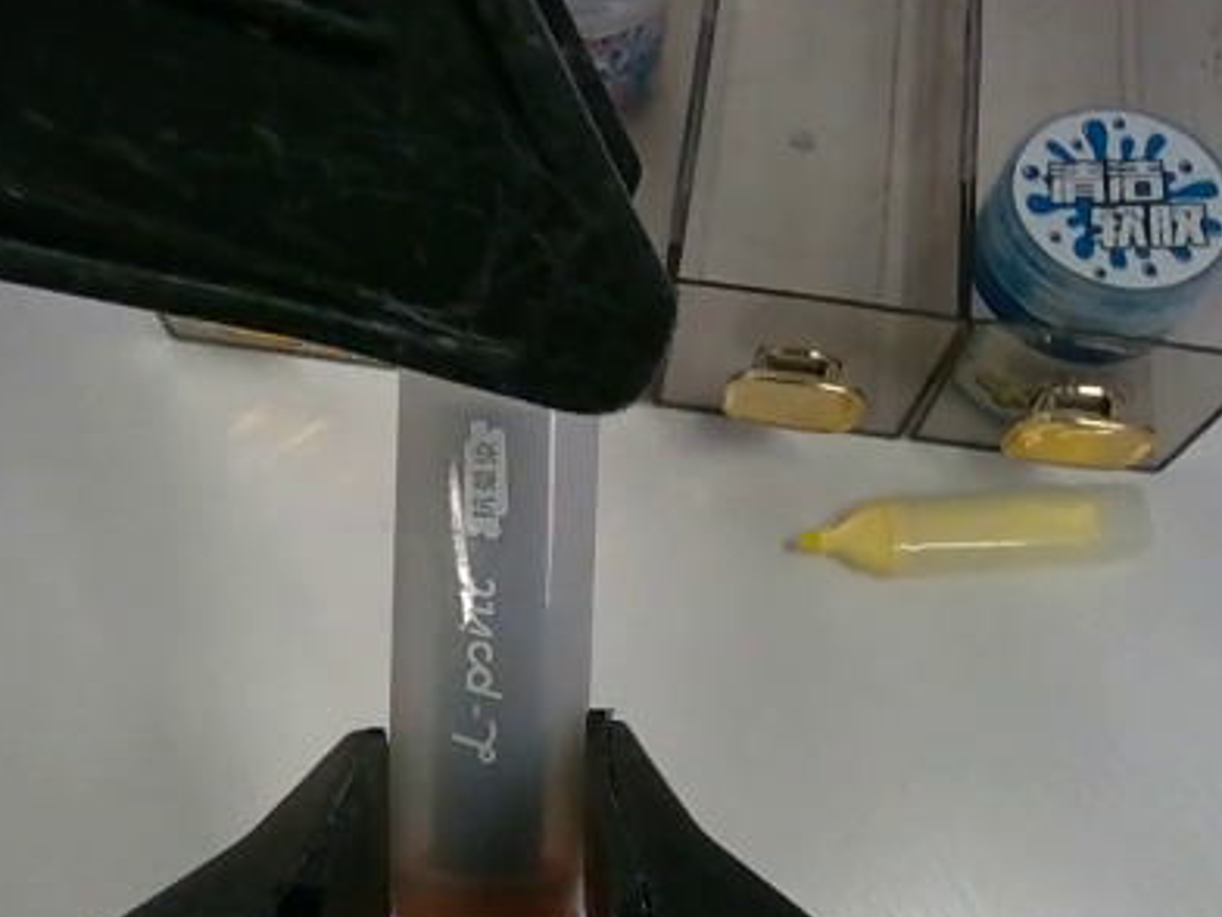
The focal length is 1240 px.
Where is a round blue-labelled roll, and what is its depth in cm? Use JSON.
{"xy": [1111, 216], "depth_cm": 32.3}
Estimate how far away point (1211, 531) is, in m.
0.367
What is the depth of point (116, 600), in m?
0.365
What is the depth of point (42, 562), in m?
0.370
